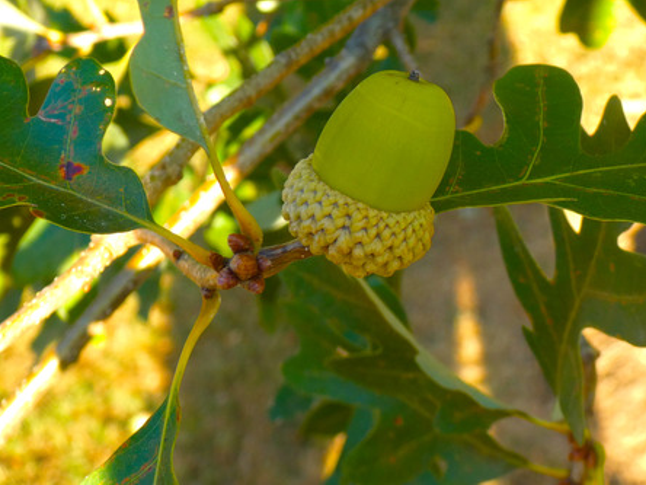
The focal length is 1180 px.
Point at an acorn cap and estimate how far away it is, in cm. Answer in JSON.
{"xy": [352, 226], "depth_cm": 14.9}
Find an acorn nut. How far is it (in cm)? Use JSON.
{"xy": [374, 175], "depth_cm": 14.7}
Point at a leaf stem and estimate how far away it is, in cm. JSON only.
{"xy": [184, 243], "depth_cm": 15.3}
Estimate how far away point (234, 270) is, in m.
0.148
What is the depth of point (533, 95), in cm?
15.8
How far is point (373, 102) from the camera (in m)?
0.146
